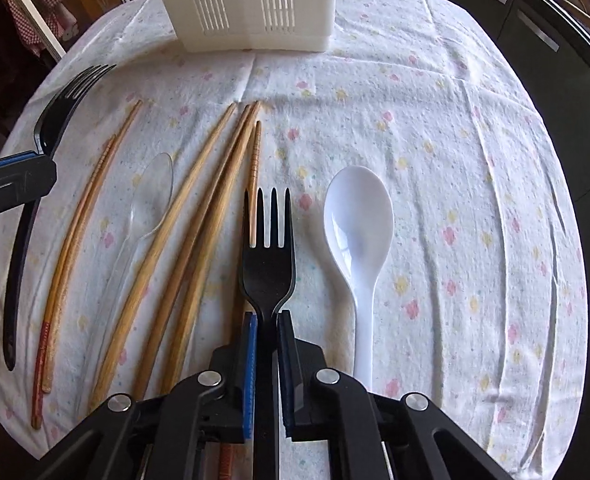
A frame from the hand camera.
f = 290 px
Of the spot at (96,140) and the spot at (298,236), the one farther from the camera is the spot at (96,140).
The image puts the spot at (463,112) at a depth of 18.5 cm.
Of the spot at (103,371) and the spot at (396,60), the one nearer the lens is the spot at (103,371).
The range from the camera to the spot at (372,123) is 17.8 cm.
